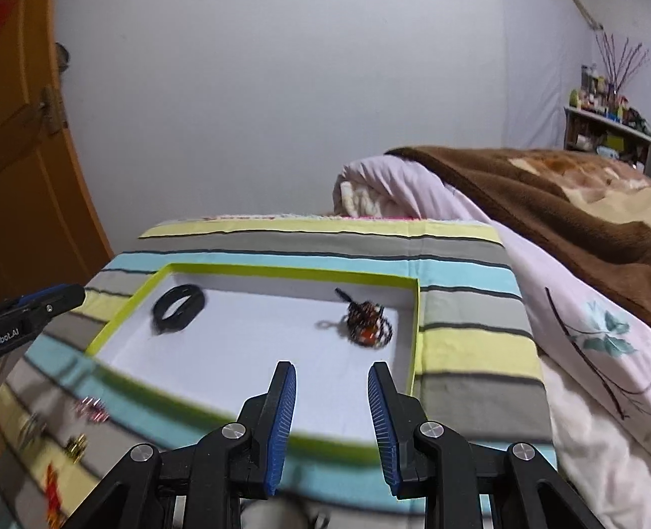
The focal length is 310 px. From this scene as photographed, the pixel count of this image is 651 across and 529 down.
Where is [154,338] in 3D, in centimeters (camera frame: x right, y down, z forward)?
(-17.3, 7.1, 27.0)

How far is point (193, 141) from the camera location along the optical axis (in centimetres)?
113.0

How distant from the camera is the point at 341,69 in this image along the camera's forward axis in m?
1.127

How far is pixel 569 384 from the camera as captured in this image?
27.2 centimetres

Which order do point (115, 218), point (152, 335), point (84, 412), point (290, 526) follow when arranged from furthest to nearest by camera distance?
point (115, 218)
point (152, 335)
point (84, 412)
point (290, 526)

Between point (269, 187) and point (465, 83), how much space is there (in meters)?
1.124

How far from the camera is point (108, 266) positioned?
1.393 ft

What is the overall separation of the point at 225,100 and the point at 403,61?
2.607ft

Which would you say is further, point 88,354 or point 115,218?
point 115,218

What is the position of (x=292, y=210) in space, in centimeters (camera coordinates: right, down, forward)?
(-15.0, -25.0, 141.1)

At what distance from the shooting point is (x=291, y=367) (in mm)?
113

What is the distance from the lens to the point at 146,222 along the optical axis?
1.240m

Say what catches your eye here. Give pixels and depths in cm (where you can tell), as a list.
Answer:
- orange bead [368, 328]: 24.0 cm
- black bracelet [177, 308]
- brown blanket [583, 209]: 45.0 cm

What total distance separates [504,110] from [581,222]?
1.389 m

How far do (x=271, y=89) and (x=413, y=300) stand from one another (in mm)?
1175

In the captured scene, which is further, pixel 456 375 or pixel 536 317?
pixel 536 317

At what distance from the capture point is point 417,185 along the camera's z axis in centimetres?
55.3

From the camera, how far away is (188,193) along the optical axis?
1.235 metres
